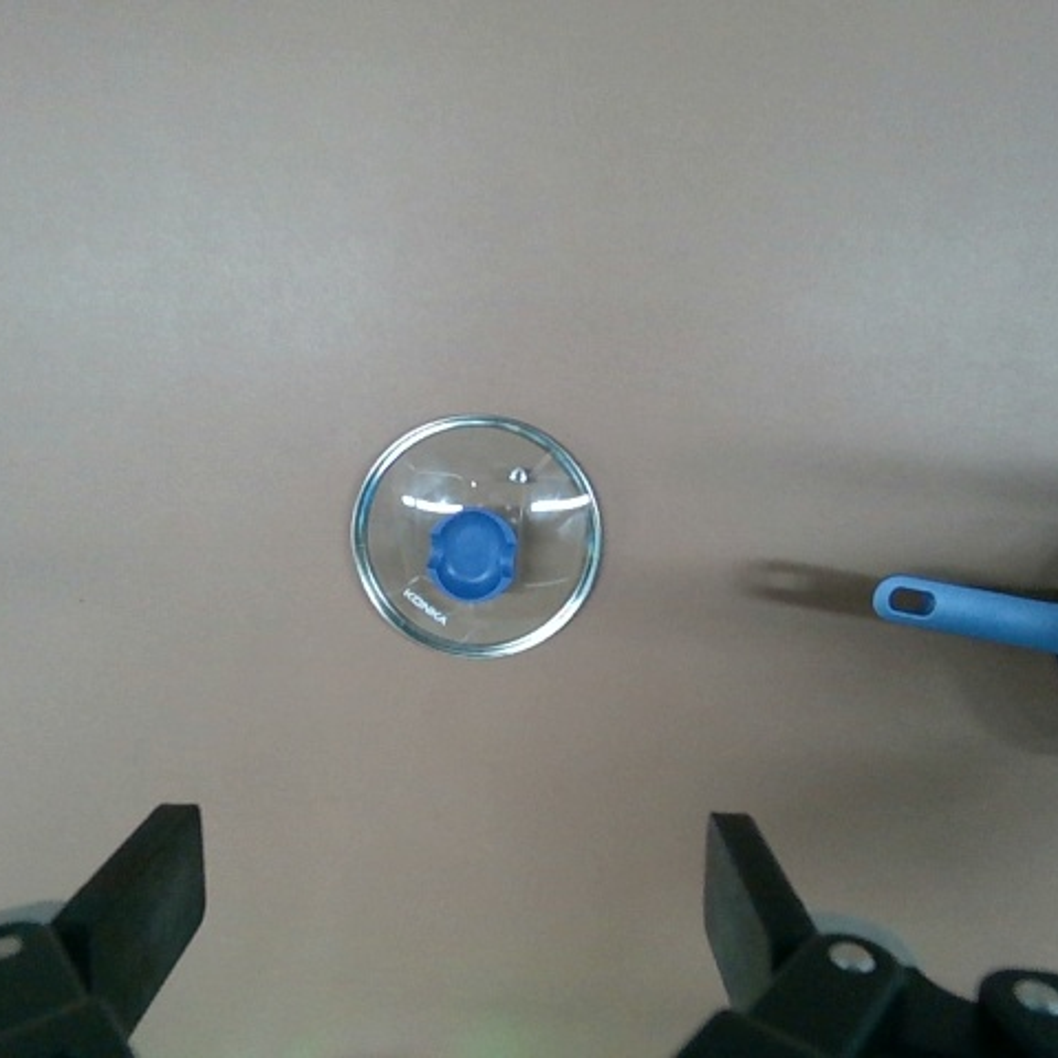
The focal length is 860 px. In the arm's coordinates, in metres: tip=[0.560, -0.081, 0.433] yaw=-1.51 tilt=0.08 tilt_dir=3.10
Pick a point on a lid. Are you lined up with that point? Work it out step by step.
Lid: at (477, 541)
Going straight down, the gripper lands at: (498, 537)
Gap right in the image ~ -0.013 m
Gap up in the image ~ -0.003 m
Image right, in the arm's axes = (cos(yaw), sin(yaw)) = (cos(-1.51), sin(-1.51)) = (0.061, -0.998)
Image up, in the arm's axes = (-sin(yaw), cos(yaw)) = (0.998, 0.061)
Move = gap right * image right + gap up * image up = -0.013 * (0.061, -0.998) + (-0.003) * (0.998, 0.061) = (-0.004, 0.013) m
Target = tip + move = (0.560, -0.081) + (-0.004, 0.013) = (0.556, -0.068) m
Distance to move = sqrt((-0.004)**2 + 0.013**2) = 0.014 m
Lined up (within 0.02 m)? 0.014 < 0.02, so yes
